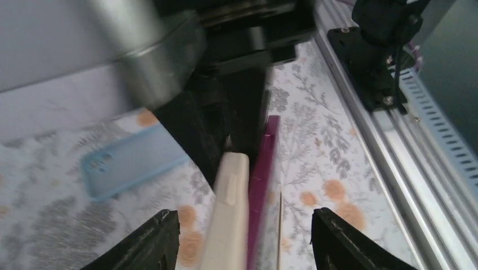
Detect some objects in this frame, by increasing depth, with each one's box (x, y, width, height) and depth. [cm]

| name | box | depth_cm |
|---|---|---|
| purple strip | [247, 115, 33, 155] | 9.3 |
| light blue plastic tray | [81, 124, 108, 78] | 34.9 |

